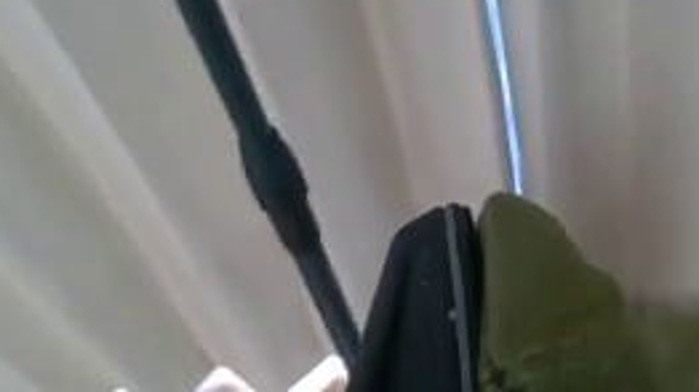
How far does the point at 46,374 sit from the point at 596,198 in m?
0.83

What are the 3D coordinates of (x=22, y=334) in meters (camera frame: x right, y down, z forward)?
(-0.444, 0.189, 1.209)

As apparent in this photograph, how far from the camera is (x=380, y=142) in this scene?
3.038 ft

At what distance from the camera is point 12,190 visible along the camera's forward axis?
3.238ft

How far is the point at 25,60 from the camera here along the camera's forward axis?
32.97 inches

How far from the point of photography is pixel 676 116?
0.84 m

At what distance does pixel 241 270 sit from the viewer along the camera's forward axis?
1.09 m

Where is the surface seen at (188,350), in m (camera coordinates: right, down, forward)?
(-0.237, 0.227, 1.290)

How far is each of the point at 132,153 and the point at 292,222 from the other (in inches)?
16.52

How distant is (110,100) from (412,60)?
0.940 ft

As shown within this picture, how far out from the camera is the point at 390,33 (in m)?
0.82

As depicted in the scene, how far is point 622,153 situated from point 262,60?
0.39 metres

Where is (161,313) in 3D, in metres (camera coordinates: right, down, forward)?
(-0.255, 0.160, 1.199)

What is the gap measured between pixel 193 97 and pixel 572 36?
36.3cm

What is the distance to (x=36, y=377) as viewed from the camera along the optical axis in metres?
1.31

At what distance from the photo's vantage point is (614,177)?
0.93 meters

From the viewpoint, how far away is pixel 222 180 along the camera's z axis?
0.97 metres
